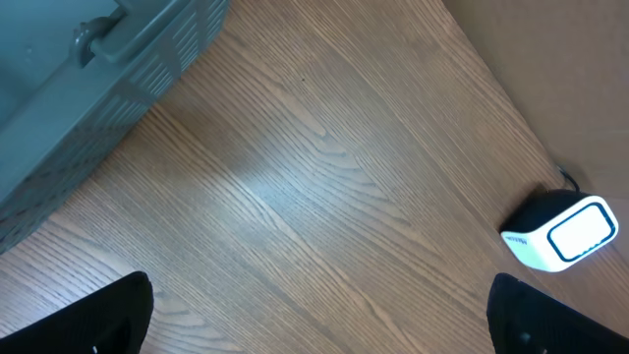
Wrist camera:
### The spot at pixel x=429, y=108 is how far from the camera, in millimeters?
461 mm

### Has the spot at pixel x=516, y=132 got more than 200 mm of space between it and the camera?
yep

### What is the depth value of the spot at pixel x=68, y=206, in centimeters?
34.9 cm

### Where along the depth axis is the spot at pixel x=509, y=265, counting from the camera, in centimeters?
53.3 cm

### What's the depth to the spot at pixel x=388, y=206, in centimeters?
45.8 cm

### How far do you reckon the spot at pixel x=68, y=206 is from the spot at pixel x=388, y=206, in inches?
15.5 in

